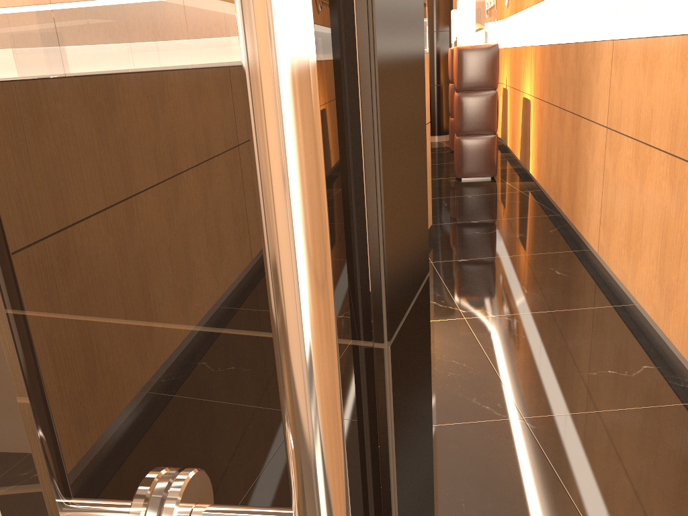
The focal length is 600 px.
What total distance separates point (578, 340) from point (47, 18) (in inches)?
125

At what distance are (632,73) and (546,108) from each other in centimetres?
249

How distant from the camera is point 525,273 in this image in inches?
158

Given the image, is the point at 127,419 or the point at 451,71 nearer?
the point at 127,419

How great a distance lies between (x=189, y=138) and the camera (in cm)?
28

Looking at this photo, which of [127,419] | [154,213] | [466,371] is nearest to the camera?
[127,419]

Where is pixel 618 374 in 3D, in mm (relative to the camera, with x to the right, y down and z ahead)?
(1252, 532, 2718)

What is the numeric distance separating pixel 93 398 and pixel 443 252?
14.5 ft

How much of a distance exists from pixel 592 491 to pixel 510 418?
473 millimetres

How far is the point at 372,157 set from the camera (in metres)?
1.00

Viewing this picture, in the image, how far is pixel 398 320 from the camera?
117 cm

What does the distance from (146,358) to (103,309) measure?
38 mm

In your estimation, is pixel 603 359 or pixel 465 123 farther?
pixel 465 123

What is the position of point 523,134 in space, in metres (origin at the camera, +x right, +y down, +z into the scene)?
(2.15, -1.49, 7.14)

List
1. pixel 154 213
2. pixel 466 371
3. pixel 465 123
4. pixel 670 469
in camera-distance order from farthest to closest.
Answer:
1. pixel 465 123
2. pixel 466 371
3. pixel 670 469
4. pixel 154 213

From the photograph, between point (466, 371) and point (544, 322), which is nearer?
point (466, 371)

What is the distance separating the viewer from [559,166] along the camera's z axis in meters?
5.13

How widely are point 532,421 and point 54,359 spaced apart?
2478mm

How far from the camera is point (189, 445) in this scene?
0.28 metres

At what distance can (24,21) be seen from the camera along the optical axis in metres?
0.17

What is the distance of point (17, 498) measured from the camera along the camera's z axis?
0.18 meters

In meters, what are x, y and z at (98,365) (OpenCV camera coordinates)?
(-0.08, 0.04, 0.20)

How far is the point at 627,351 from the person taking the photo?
9.55 feet
